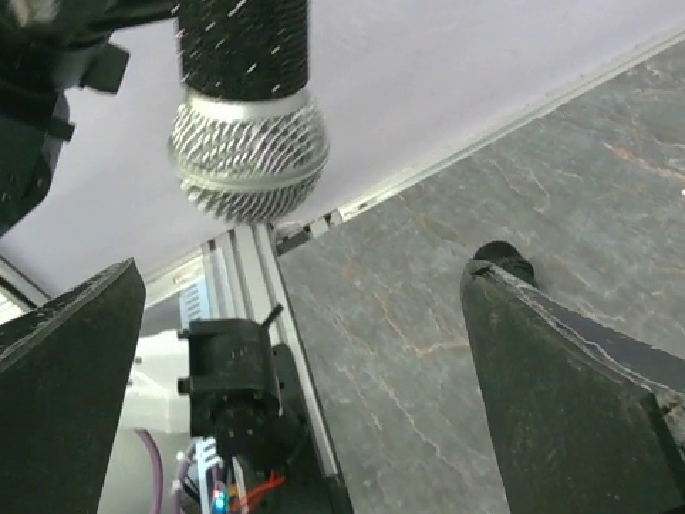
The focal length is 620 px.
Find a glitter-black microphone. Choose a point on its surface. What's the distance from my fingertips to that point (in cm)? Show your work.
Where the fingertips would meet: pixel (300, 274), depth ≈ 15.0 cm
Glitter-black microphone: pixel (249, 132), depth ≈ 17.6 cm
Ahead = object depth - fingertip depth = 17.6 - 15.0 = 2.6 cm
Right of the fingertips ≈ -1.5 cm
Down from the fingertips ≈ -3.7 cm
Distance = √(ahead² + right² + down²) = √(2.6² + (-1.5)² + (-3.7)²) = 4.8 cm
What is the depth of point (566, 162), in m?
0.630
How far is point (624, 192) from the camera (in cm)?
57.4
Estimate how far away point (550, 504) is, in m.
0.097
